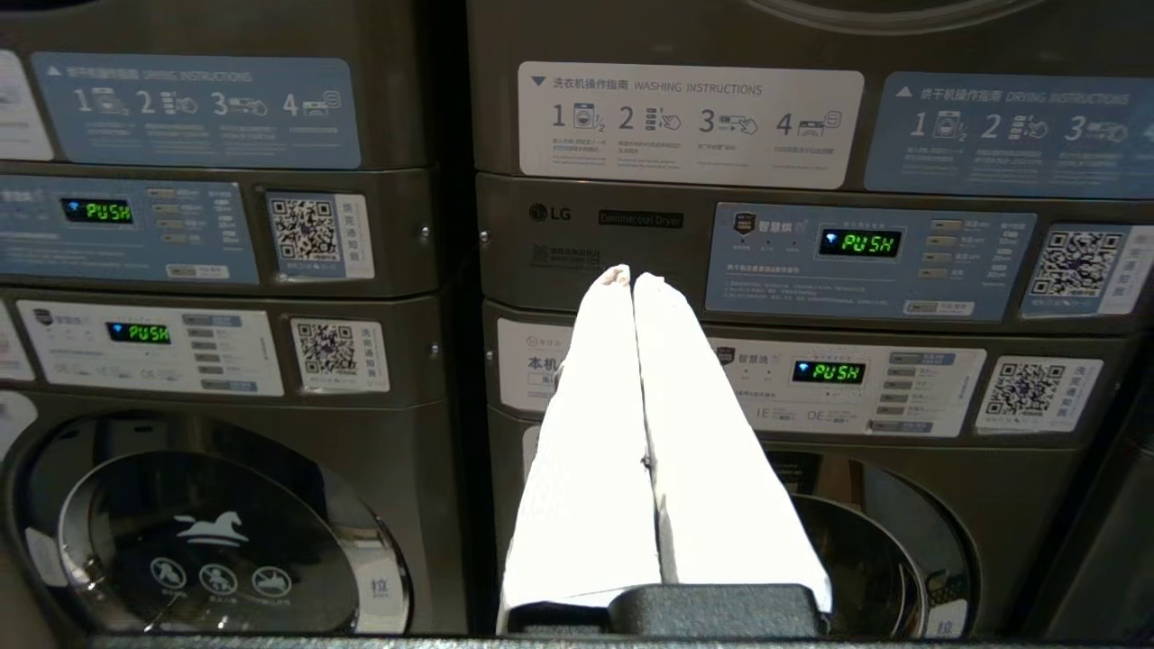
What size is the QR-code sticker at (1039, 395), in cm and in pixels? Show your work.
Physical span ≈ 10.6 cm
Opposite edges: (985, 394), (1087, 397)
Apparent span = sqrt((1087 - 985)^2 + (397 - 394)^2) = 102 px
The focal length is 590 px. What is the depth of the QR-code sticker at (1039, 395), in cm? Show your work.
Depth = focal length * physical span / apparent span = 590 * 10.6 / 102 = 61.3 cm
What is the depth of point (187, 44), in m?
0.51
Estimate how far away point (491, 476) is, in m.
0.80
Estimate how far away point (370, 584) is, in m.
0.79
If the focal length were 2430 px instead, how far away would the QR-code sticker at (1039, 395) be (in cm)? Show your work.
Depth = focal length * physical span / apparent span = 2430 * 10.6 / 102 = 252.5 cm
